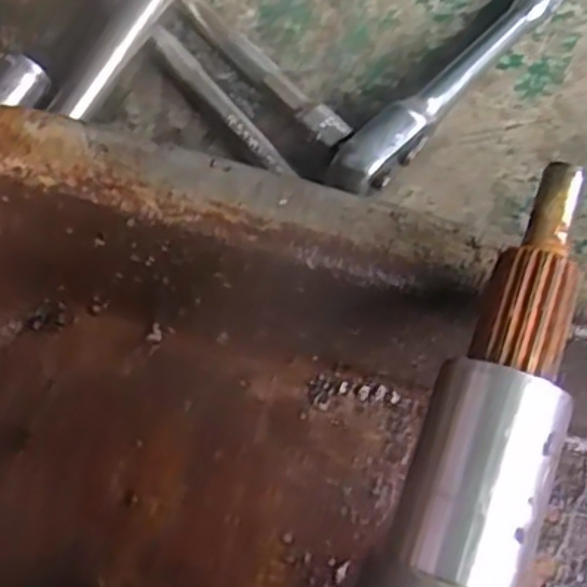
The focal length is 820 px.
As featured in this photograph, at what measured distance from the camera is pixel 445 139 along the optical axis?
323 millimetres

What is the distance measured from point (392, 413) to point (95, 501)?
10.6 cm

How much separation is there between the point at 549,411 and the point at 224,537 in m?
0.15

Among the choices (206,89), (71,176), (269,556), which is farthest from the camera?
(206,89)

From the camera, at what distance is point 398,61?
33.4cm

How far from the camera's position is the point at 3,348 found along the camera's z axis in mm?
293

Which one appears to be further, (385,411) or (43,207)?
(385,411)

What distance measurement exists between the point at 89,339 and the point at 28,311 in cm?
2.4

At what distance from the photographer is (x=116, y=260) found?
0.793 feet

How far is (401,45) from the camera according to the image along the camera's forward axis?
33.9 cm

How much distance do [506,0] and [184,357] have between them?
197 millimetres

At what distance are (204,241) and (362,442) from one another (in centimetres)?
11.2

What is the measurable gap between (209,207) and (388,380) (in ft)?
0.37

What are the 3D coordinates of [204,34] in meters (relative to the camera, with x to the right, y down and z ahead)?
(-0.036, -0.105, 0.328)

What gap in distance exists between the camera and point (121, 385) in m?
0.29

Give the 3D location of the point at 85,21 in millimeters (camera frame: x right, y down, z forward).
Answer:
(-86, -112, 329)

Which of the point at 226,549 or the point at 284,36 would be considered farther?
the point at 284,36

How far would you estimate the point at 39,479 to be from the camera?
0.28m

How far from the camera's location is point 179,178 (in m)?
0.21

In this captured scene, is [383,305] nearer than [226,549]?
Yes

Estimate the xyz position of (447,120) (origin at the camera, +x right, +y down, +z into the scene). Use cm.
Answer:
(6.0, -6.8, 32.2)

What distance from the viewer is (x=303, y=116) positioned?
30.9 cm

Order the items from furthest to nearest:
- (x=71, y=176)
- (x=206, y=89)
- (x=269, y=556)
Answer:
1. (x=206, y=89)
2. (x=269, y=556)
3. (x=71, y=176)
